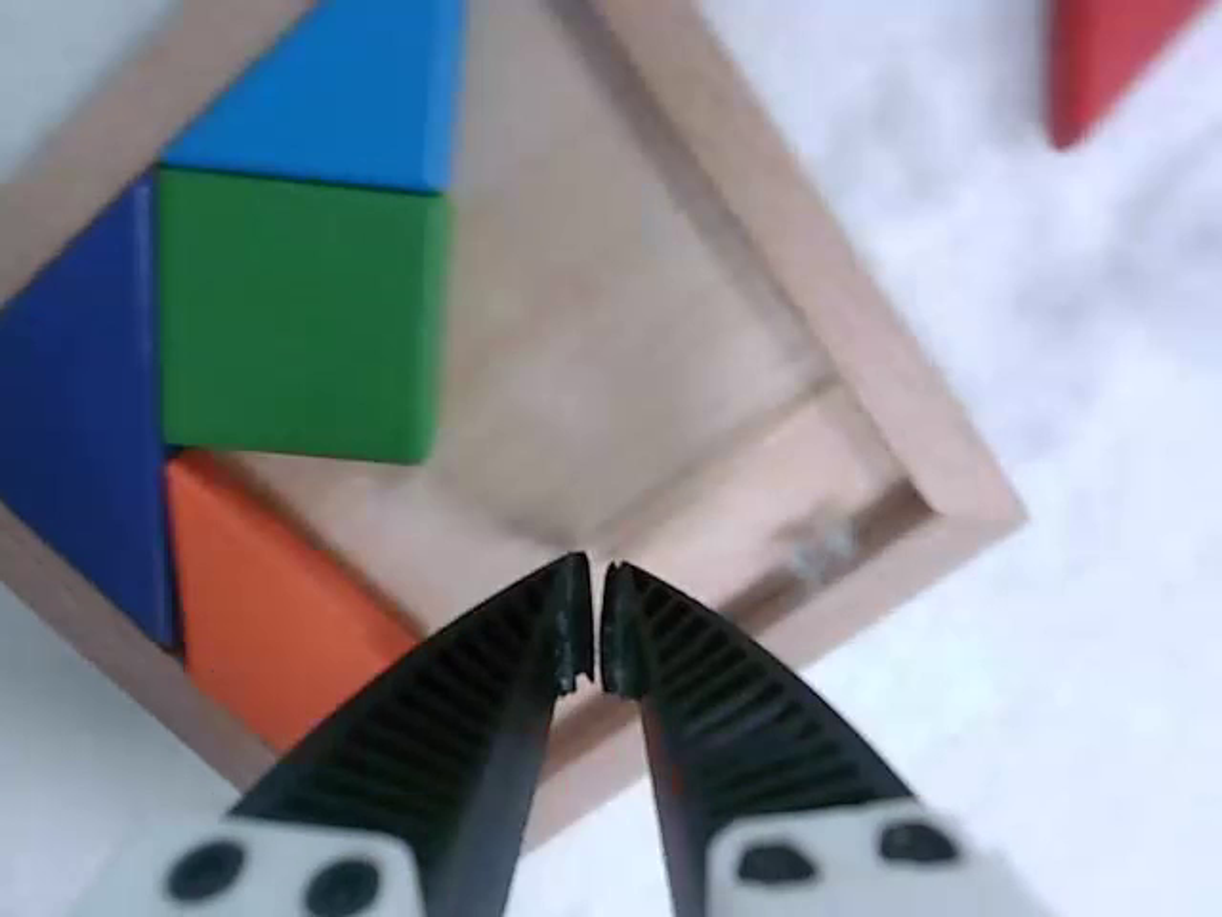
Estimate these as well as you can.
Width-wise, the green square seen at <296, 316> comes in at 0.035 m.
